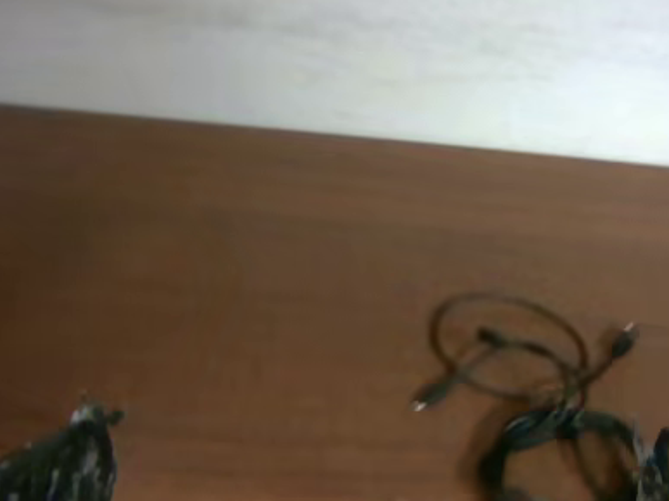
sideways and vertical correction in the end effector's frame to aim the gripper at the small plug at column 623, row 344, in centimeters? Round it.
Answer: 19 centimeters right and 20 centimeters down.
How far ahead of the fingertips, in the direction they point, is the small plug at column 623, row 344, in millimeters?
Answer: 314 millimeters.
